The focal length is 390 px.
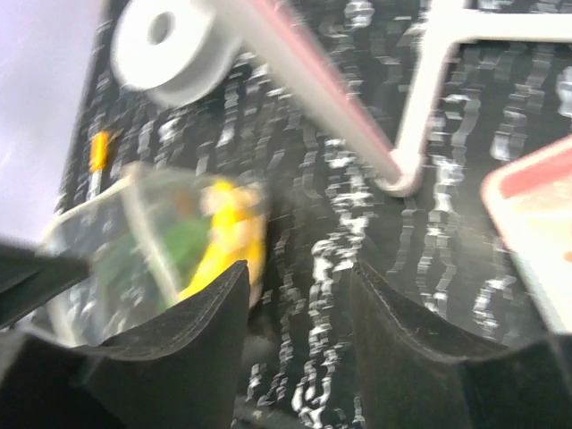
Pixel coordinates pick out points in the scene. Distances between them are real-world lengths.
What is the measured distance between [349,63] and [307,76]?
0.341 meters

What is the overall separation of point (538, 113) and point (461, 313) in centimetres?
21.9

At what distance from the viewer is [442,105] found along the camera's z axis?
434mm

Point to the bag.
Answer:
(147, 241)

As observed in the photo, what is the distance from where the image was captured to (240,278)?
0.129 metres

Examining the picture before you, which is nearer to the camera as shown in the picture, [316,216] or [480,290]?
[480,290]

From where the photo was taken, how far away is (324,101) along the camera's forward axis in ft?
0.720

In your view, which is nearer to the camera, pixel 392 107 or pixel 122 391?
pixel 122 391

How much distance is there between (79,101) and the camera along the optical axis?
2.629 feet

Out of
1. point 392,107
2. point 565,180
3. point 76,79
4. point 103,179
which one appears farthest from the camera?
point 76,79

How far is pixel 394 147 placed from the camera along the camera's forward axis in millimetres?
453

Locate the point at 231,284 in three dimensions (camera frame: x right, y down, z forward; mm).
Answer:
(-16, 21, 116)

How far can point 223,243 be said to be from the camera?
39.9 cm

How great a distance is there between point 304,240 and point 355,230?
0.068m

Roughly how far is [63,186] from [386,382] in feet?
2.704

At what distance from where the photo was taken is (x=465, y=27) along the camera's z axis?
41.0cm

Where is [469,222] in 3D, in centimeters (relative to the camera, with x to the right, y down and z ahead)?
(19.4, 0.9, 39.8)

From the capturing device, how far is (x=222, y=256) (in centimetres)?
39.6
